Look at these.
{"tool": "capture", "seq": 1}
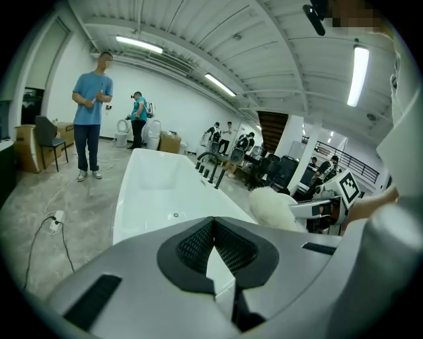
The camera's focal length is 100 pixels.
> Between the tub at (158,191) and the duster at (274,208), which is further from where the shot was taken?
The tub lies farther out.
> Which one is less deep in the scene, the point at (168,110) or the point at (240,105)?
It looks like the point at (168,110) is nearer.
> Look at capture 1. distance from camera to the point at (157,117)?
Close to 2.84 m.
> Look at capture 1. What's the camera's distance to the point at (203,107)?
The camera is 3.59 m from the point at (203,107).
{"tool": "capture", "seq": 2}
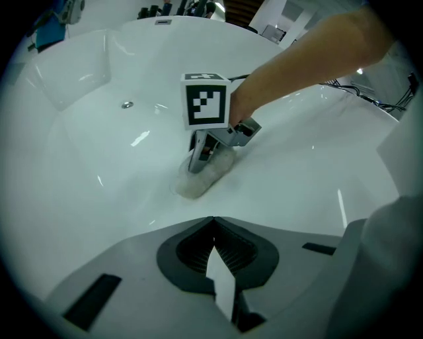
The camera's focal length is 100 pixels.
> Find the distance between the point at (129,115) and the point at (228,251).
About 0.60 m.
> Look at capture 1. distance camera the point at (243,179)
Around 3.17 m.
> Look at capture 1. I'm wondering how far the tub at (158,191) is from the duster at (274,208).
Roughly 1.30 m in a straight line.
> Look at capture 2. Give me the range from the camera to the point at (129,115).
Close to 0.36 m.
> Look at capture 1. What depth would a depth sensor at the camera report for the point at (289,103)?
Close to 2.34 m.
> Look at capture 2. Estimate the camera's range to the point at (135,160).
Approximately 0.30 m.
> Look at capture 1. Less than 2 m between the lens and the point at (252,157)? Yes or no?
no
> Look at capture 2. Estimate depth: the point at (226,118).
I'd say 0.13 m.
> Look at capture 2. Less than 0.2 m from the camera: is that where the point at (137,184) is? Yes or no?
no
